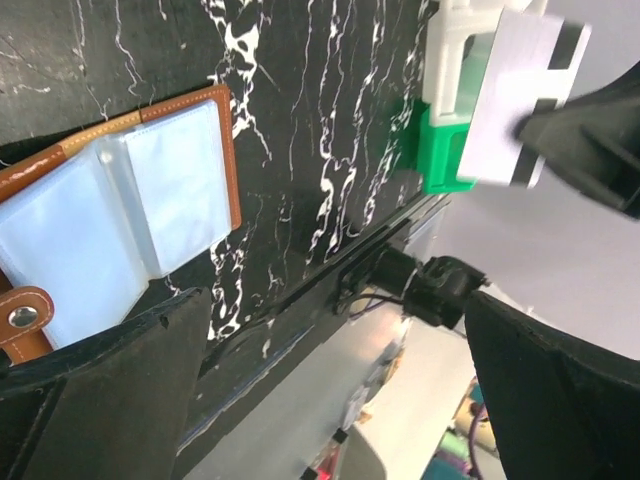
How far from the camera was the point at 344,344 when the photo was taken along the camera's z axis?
685 mm

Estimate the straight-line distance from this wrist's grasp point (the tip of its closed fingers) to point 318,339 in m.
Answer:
0.439

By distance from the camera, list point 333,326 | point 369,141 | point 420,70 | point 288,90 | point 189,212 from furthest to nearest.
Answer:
point 333,326
point 420,70
point 369,141
point 288,90
point 189,212

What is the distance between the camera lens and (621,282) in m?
0.701

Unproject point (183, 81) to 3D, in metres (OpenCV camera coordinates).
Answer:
(-0.073, -0.085, 0.235)

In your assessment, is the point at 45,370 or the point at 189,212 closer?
the point at 45,370

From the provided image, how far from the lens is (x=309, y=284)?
0.483 metres

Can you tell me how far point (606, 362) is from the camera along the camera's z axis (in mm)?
79

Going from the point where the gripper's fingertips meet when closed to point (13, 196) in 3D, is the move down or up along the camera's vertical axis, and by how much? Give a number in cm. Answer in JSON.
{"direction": "up", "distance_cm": 3.6}

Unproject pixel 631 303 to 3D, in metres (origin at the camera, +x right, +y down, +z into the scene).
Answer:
(0.534, 0.109, 0.706)

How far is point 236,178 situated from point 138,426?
21.3 cm

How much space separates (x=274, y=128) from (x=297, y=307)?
0.752ft

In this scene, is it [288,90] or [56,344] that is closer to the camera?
[56,344]

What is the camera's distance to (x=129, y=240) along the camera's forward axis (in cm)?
23.9

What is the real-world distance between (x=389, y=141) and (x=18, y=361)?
402mm

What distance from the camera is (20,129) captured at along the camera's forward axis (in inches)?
7.16

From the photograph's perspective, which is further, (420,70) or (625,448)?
(420,70)

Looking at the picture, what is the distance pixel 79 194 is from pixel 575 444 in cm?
20.5

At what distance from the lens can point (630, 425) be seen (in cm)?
6.1

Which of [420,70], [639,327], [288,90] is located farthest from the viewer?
[639,327]

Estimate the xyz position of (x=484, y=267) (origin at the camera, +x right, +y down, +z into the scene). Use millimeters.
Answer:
(331, 55, 850)

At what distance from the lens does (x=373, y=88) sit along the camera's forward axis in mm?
411

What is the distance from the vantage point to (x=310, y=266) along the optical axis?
46.4 cm

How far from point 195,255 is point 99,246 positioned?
0.244 feet

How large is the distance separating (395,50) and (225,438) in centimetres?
43.7

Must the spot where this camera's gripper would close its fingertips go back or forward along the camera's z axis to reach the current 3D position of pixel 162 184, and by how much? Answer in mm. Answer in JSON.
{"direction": "forward", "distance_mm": 90}

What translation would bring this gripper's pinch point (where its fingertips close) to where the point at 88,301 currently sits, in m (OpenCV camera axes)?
(-0.118, 0.011, 0.066)
